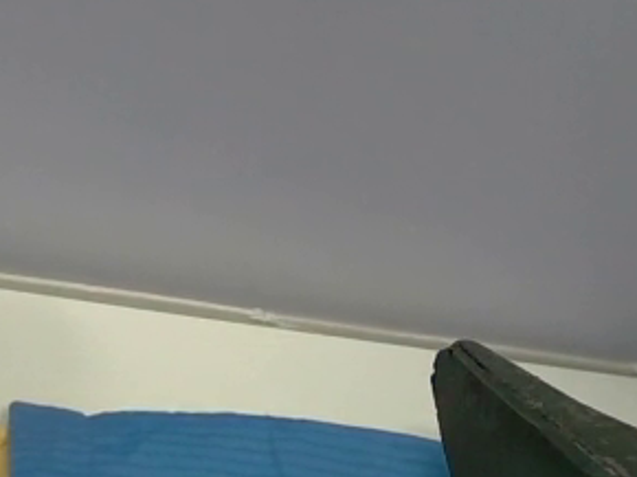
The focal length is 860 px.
In this image, the depth of the spot at column 179, row 185 is roughly 30 inches.
The distance from the camera to the spot at column 181, row 379 is 29 inches.
Looking through the camera, the spot at column 372, row 179 is about 32 inches away.
